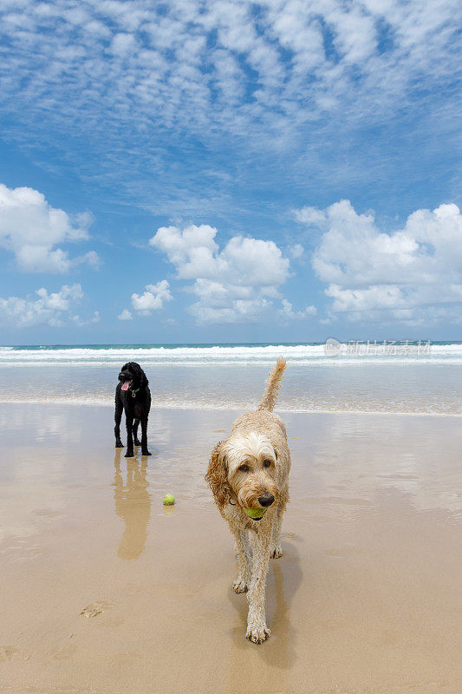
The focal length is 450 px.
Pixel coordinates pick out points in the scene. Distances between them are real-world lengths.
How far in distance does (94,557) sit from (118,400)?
4785 millimetres

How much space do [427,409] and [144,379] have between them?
7.60m

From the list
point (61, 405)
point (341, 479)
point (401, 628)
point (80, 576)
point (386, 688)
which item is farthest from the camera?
point (61, 405)

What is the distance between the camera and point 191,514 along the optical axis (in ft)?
16.4

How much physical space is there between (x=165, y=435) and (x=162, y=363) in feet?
79.4

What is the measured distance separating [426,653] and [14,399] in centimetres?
1453

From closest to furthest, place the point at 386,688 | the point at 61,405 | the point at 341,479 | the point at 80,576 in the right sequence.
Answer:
1. the point at 386,688
2. the point at 80,576
3. the point at 341,479
4. the point at 61,405

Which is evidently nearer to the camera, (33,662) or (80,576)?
(33,662)

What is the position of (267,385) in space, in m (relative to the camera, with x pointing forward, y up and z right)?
(4.88, -0.42, 0.40)

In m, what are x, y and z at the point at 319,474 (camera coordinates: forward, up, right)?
(6.37, -1.81, 1.25)

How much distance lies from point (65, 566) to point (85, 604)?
65cm

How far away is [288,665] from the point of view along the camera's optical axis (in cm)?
266

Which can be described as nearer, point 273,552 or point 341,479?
point 273,552

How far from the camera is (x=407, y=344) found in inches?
2682

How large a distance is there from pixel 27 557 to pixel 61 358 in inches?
1602

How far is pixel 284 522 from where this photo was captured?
4.80 meters

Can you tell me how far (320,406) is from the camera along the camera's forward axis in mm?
12406

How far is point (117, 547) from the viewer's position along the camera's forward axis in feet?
13.7

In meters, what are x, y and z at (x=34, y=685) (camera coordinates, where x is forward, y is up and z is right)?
(2.49, -1.88, -1.09)

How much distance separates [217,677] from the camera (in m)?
2.56

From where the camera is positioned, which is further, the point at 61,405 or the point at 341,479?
the point at 61,405

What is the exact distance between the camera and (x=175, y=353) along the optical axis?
49625 mm

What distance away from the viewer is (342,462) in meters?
6.99
